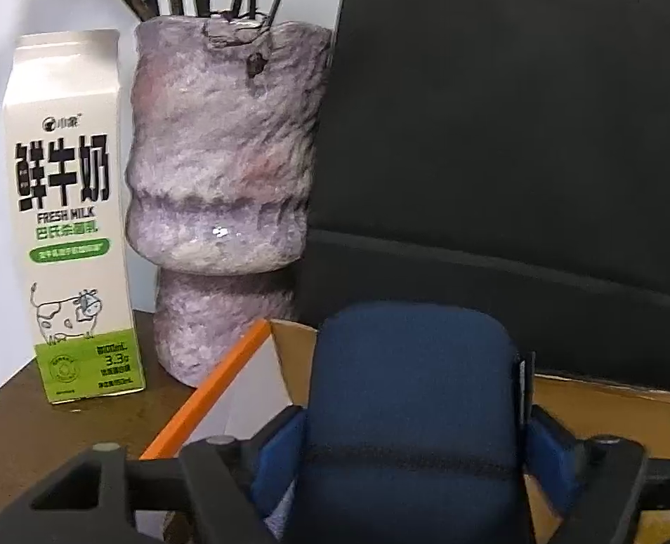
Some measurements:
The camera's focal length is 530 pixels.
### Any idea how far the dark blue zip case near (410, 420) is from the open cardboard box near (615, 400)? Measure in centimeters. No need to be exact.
20 centimetres.

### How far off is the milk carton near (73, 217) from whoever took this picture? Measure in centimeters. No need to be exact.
28 centimetres.

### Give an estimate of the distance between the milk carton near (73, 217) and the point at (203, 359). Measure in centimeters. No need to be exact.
13 centimetres.

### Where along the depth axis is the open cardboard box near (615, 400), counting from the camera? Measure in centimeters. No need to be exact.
26 centimetres.

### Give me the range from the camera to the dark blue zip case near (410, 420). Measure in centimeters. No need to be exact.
13 centimetres.

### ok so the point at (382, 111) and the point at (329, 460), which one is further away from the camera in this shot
The point at (382, 111).

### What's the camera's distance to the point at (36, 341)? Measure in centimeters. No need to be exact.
30 centimetres.

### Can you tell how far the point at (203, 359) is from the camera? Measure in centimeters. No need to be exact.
34 centimetres.

